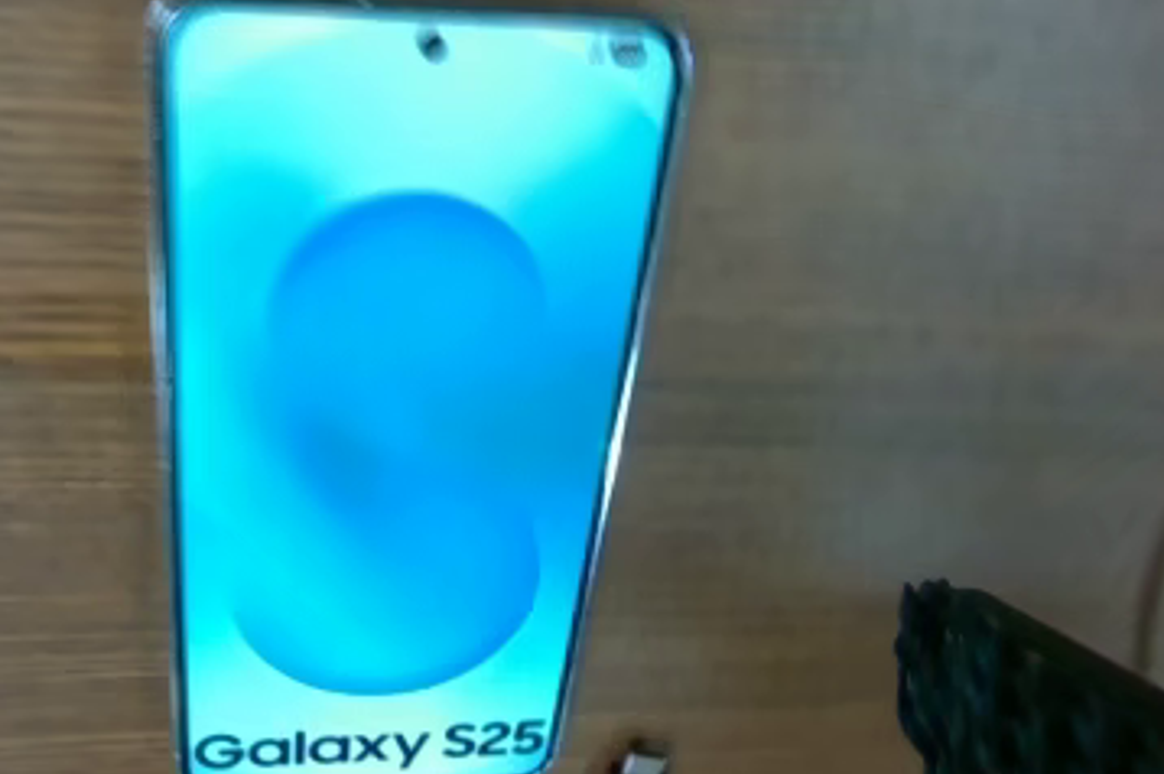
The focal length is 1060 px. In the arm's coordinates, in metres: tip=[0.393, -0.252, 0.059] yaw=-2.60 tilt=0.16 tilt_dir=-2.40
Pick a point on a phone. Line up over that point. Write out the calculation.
Phone: at (411, 151)
Spot straight below the gripper: (355, 318)
Offset right in the picture ≈ 0.008 m
Offset up in the picture ≈ 0.025 m
Picture right, in the arm's axes = (cos(yaw), sin(yaw)) = (cos(-2.60), sin(-2.60)) = (-0.857, -0.516)
Picture up, in the arm's axes = (-sin(yaw), cos(yaw)) = (0.516, -0.857)
Move = offset right × picture right + offset up × picture up = 0.008 × (-0.857, -0.516) + 0.025 × (0.516, -0.857) = (0.006, -0.026) m
New position = tip + move = (0.393, -0.252) + (0.006, -0.026) = (0.399, -0.278) m
Length of the move = √(0.006² + (-0.026)²) = 0.027 m
Lined up before the move (within 0.02 m)? 0.027 ≥ 0.02, so no
